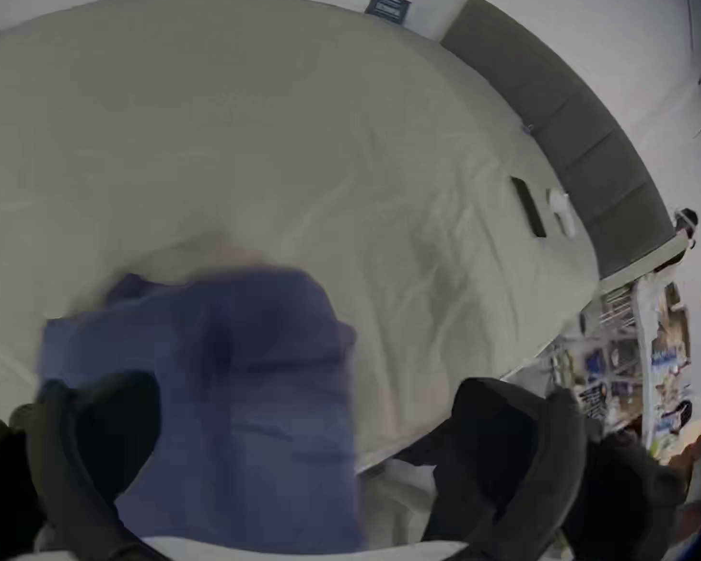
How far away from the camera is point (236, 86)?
11.03 inches

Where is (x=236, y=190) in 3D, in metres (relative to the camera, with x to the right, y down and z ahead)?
(-0.107, -0.085, 0.233)

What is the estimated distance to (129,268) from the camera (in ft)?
0.547

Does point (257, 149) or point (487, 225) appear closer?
point (257, 149)

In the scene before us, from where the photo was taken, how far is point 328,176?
0.954ft

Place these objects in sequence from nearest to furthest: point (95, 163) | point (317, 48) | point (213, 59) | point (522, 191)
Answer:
point (95, 163), point (213, 59), point (317, 48), point (522, 191)

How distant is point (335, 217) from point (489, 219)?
289mm

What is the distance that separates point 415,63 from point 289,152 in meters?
0.575

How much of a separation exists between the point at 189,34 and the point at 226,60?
141 millimetres

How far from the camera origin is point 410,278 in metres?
0.300

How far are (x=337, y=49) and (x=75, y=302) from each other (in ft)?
2.059

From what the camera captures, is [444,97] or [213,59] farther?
[444,97]

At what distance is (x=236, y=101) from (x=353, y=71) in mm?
272

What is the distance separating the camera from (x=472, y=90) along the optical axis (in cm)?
63.0

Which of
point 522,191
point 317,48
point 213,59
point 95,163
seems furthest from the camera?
point 522,191

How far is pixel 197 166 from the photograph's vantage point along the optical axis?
0.725 ft

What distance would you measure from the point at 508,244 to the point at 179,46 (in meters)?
0.651

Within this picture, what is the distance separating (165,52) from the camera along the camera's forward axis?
251 mm

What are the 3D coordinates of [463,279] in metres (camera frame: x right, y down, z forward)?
(0.148, 0.001, 0.341)

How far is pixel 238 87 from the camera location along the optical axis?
0.280 meters

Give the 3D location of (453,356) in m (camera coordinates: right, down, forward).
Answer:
(0.121, 0.088, 0.298)

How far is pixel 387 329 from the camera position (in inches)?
10.50

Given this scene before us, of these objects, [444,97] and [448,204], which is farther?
[444,97]
